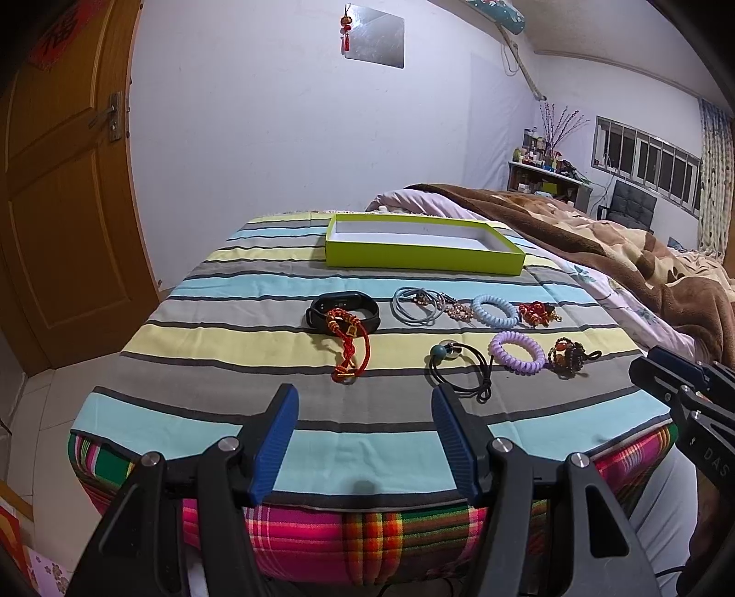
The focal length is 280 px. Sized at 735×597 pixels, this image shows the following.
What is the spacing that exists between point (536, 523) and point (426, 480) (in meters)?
0.073

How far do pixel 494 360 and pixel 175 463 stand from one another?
230 millimetres

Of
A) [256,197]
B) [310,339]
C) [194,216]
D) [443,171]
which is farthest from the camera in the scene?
[443,171]

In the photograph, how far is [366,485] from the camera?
0.429 feet

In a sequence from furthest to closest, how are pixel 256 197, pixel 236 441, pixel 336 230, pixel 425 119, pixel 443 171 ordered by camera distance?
1. pixel 443 171
2. pixel 425 119
3. pixel 256 197
4. pixel 336 230
5. pixel 236 441

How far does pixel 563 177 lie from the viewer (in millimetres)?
1677

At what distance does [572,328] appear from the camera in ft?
0.854

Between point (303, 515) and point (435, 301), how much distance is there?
0.772 ft

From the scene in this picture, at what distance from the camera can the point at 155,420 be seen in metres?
0.149

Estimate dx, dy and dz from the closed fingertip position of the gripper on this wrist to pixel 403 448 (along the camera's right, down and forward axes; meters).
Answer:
(0.024, 0.043, 0.021)

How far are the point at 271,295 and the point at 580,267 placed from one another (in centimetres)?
65.9

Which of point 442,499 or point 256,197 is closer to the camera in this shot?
point 442,499

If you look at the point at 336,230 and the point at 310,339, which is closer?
the point at 310,339

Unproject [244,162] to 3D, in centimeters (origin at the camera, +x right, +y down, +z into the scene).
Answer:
(-54.8, -70.3, 107.8)

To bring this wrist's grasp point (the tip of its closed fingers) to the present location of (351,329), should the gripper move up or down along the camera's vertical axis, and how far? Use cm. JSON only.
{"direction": "up", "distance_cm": 2.4}

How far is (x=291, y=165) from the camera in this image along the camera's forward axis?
121.1 cm

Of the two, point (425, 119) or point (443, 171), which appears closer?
point (425, 119)

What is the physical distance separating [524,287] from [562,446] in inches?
9.44

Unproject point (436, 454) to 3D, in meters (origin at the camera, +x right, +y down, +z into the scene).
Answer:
(0.042, 0.081, 0.147)

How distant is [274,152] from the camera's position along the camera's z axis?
1.129 meters

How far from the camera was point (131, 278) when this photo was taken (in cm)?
77.4

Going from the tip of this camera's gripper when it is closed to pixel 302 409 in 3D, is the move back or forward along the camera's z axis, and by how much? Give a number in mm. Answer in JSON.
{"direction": "forward", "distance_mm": 44}

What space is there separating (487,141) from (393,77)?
3.282ft

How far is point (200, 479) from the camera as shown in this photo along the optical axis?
0.058m

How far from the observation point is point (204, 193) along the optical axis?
1.053 m

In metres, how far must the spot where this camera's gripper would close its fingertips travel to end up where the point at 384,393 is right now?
0.064

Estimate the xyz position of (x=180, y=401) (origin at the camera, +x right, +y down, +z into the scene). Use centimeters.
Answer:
(-13.4, 6.3, 16.8)
